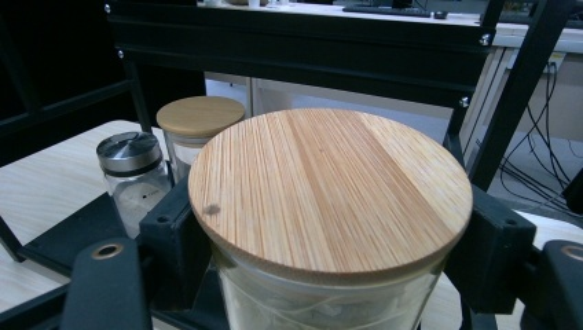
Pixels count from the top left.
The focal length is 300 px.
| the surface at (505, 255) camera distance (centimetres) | 7 |
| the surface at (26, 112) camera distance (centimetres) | 29 |
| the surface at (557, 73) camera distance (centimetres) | 119 |
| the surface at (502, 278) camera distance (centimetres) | 7 |
